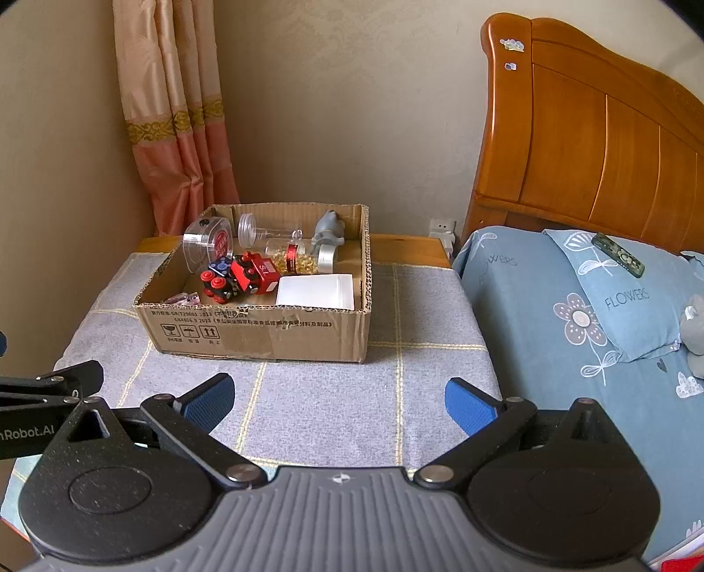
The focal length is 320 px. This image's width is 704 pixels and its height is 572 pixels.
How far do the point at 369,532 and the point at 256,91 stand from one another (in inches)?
41.27

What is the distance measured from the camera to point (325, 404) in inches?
12.38

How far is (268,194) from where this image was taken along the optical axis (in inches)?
40.90

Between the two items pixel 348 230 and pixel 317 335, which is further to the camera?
pixel 348 230

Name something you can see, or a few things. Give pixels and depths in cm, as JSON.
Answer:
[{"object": "wall socket", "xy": [442, 227], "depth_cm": 104.5}, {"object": "wooden headboard", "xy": [594, 145], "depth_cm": 61.4}, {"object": "white lidded box", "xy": [317, 291], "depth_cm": 35.7}, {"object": "shallow cardboard box", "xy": [260, 335], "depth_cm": 32.0}, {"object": "red toy train", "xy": [258, 273], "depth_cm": 37.8}, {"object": "grey figurine", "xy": [330, 229], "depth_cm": 46.2}]

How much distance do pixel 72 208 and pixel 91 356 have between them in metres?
0.406

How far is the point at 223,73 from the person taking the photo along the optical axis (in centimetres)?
77.2

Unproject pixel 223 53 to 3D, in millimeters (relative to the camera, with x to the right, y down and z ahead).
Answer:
(-348, -743, 727)

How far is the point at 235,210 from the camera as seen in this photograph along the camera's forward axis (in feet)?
1.611

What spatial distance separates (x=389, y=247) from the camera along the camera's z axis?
0.529 meters

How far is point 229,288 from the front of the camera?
0.386m

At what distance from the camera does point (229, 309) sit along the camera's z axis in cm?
30.1

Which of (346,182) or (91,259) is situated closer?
(91,259)

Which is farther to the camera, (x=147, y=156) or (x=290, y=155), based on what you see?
(x=290, y=155)

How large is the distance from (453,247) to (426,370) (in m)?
0.778

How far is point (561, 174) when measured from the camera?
0.675 metres

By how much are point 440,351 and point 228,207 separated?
0.378 m

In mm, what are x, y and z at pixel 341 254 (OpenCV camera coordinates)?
(2, -72, 492)
